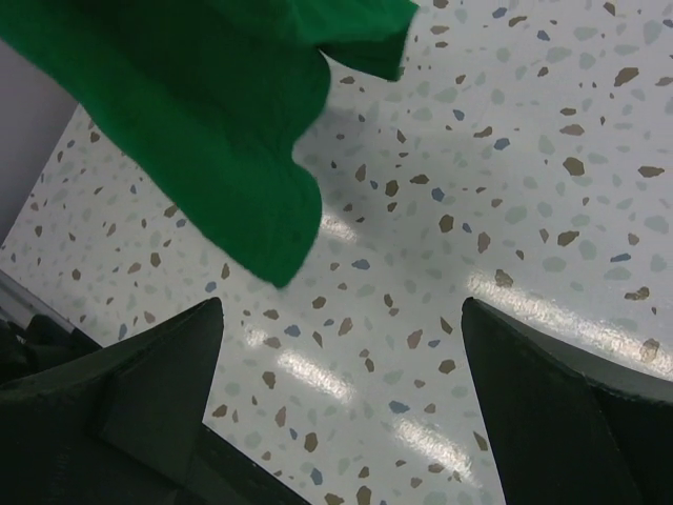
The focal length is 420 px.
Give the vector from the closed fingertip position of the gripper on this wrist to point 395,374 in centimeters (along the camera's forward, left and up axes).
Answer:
(25.1, -5.1, -9.3)

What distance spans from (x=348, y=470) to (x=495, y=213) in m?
0.287

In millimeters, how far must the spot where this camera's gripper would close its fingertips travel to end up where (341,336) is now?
284

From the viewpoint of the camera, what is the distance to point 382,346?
1.348ft

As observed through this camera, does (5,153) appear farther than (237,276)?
Yes

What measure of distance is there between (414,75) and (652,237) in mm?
288

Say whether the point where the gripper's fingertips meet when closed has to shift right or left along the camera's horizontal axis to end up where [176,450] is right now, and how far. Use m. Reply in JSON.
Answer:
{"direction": "left", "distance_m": 0.043}

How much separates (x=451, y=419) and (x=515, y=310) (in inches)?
4.53

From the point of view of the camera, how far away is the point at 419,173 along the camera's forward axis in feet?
1.436

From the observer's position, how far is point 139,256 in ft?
1.759

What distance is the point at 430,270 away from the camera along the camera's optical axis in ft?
1.351

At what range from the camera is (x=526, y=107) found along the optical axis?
1.366 ft

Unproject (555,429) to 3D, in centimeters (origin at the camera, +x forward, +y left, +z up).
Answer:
(8.4, -4.3, -3.5)

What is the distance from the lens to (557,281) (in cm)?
37.3

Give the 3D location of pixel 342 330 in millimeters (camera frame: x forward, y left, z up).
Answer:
(427, 3, -74)

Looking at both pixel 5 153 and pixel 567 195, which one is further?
pixel 5 153

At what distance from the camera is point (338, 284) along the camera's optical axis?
44.0cm

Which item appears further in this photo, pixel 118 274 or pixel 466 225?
pixel 118 274

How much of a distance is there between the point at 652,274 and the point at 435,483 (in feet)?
0.862

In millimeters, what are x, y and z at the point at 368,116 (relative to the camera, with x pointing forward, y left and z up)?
(472, -27, 163)

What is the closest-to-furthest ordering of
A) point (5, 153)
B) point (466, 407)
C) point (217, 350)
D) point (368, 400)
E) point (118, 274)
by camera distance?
point (217, 350)
point (466, 407)
point (368, 400)
point (118, 274)
point (5, 153)

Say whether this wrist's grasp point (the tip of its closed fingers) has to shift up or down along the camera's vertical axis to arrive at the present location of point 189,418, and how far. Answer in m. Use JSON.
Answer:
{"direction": "down", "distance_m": 0.027}

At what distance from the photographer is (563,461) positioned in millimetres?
80

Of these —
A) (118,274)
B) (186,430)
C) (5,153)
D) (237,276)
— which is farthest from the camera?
(5,153)

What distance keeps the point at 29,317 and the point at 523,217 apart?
647mm

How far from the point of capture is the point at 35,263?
1.960 feet

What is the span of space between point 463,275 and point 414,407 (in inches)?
5.28
